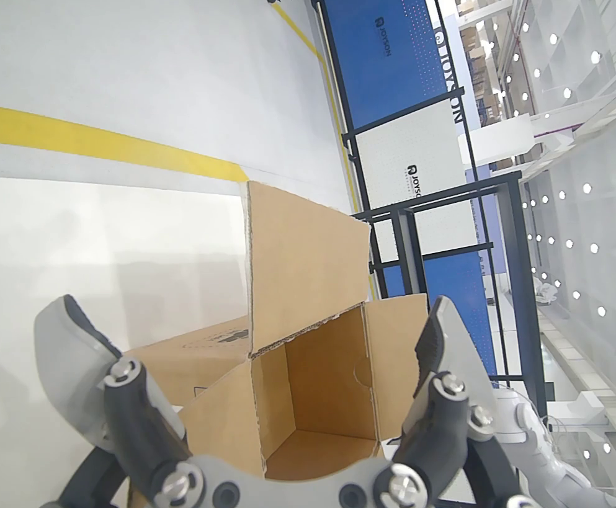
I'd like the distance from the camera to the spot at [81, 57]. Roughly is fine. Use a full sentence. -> The picture puts the spot at [81, 57] at a depth of 0.9m.
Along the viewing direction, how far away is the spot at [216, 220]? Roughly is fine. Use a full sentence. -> Relative to the camera, the spot at [216, 220] sits at a depth of 0.4m.
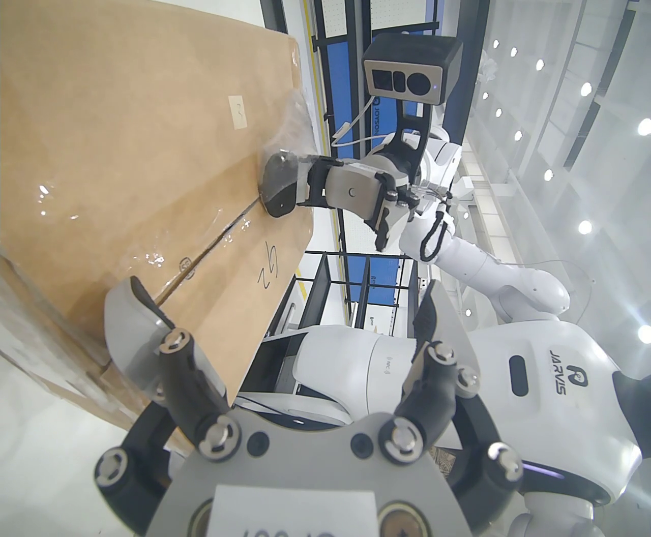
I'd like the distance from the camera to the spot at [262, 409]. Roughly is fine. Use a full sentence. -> The picture puts the spot at [262, 409] at a depth of 0.7m.
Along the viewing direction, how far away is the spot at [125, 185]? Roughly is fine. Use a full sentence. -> Relative to the camera, the spot at [125, 185] sits at a depth of 0.1m.
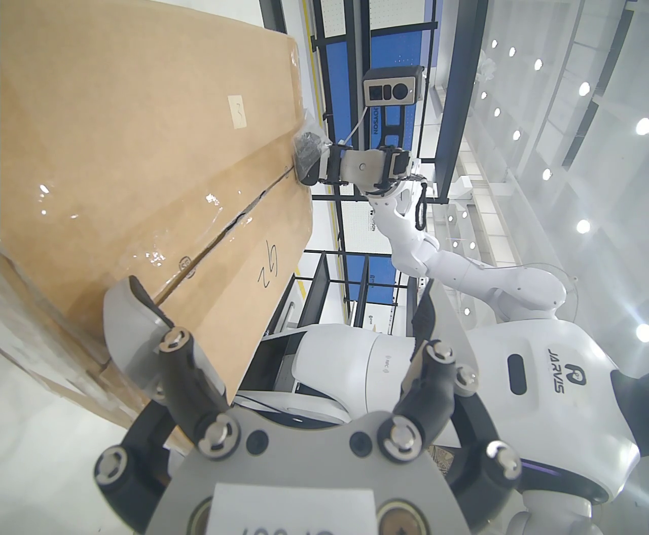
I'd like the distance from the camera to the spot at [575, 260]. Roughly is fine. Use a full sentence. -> The picture puts the spot at [575, 260] at a depth of 3.1m.
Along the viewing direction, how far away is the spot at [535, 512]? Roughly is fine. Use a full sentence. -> Relative to the camera, the spot at [535, 512] sits at a depth of 0.3m.
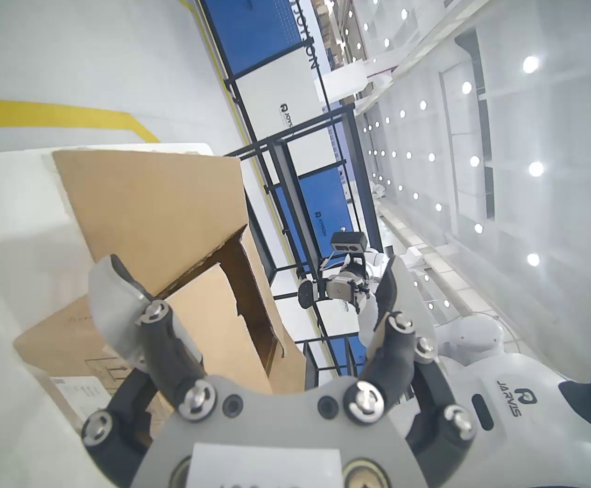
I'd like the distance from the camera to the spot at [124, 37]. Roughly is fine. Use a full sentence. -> The picture puts the spot at [124, 37] at a depth of 1.2m.
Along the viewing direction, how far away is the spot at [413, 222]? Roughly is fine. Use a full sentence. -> Relative to the camera, the spot at [413, 222] sits at a depth of 5.6m.
